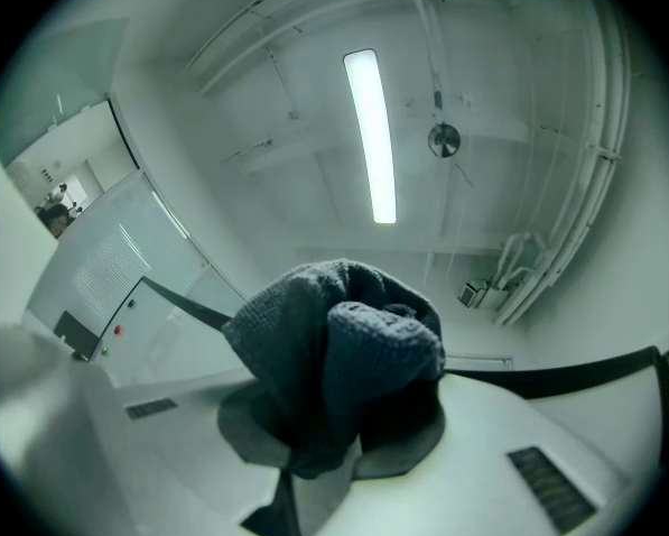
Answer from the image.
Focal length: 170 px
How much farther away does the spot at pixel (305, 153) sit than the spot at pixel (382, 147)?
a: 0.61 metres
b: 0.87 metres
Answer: b
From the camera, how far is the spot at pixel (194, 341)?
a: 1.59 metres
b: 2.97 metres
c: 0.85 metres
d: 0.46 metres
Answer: a
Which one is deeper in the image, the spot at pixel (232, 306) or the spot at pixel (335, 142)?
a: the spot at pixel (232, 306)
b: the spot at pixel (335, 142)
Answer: a
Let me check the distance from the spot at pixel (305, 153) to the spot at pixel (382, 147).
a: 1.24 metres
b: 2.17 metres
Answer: a
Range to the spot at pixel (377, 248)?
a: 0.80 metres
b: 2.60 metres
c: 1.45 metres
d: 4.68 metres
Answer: b
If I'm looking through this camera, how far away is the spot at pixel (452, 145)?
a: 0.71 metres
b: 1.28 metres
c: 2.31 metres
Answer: a
